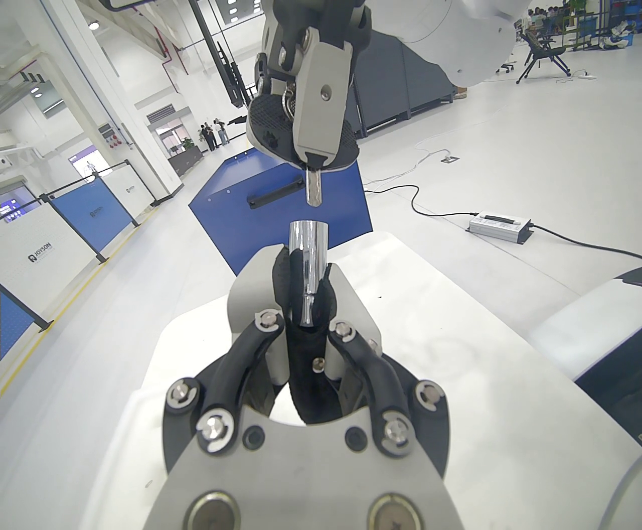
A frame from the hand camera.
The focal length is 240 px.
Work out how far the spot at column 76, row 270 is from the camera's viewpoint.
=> 125.0 in
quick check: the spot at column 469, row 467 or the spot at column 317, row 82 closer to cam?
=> The spot at column 317, row 82
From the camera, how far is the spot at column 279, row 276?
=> 4.2 in
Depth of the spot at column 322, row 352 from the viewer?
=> 4.1 in
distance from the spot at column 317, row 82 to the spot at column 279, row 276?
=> 3.4 in
